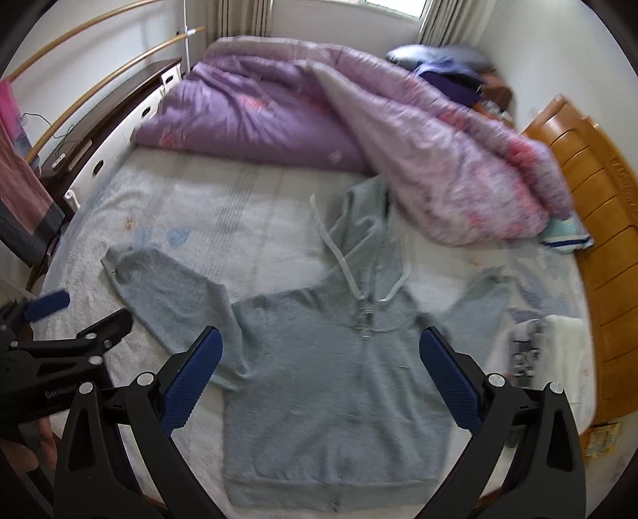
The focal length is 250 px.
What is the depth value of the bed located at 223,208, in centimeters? 57.5 cm or so.
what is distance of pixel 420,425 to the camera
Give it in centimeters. I'd estimate 41.2 cm.
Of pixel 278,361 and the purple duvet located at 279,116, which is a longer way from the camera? That's the purple duvet located at 279,116.
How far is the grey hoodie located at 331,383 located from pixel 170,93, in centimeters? The distance is about 107.0 cm.
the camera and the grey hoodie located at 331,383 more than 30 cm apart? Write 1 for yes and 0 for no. 1
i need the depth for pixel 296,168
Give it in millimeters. It's about 675 mm away.
